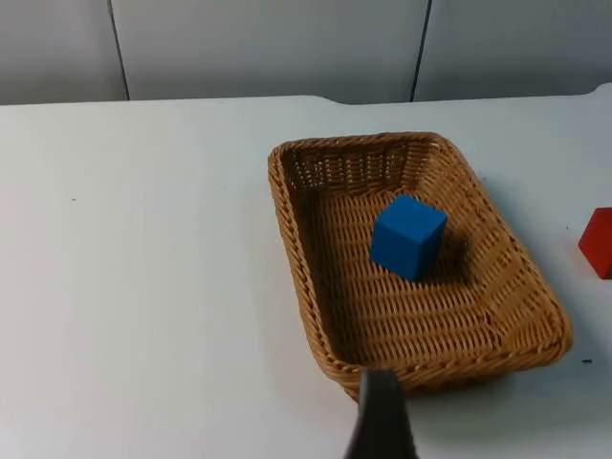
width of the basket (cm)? 19.8
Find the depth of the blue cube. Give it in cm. 51.0
